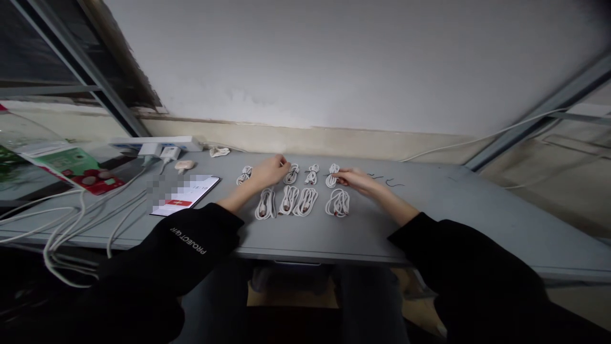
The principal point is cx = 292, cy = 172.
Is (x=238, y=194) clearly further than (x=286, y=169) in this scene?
No

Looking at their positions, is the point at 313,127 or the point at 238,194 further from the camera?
the point at 313,127

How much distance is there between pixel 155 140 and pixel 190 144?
3.88 inches

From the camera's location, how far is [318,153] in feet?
1.826

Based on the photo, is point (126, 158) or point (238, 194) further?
point (126, 158)

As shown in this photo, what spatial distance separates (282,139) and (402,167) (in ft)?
1.412

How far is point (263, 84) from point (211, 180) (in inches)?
14.23

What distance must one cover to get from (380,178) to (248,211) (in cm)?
37.0

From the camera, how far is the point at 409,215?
0.848 ft

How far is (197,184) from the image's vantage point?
14.02 inches

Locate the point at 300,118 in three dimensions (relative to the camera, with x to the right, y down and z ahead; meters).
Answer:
(0.023, -0.218, 0.455)

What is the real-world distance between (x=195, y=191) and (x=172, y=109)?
1.164ft

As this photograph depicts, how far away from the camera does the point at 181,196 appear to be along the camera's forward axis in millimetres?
328

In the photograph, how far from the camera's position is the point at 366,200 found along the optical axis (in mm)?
363

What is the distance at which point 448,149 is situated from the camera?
50.7cm

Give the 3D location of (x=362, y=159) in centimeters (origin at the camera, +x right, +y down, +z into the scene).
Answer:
(25.9, -6.7, 56.7)

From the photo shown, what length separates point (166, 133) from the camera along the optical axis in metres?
0.508

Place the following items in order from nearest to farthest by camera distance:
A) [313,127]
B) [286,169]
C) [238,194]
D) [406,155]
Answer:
[238,194]
[286,169]
[313,127]
[406,155]

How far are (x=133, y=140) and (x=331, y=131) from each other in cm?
61.9

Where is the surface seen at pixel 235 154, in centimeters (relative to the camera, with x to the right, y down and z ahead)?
(-20.1, -8.2, 52.0)

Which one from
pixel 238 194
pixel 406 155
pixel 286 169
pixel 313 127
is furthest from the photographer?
pixel 406 155

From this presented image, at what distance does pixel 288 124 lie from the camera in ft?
1.545

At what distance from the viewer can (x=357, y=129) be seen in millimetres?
472
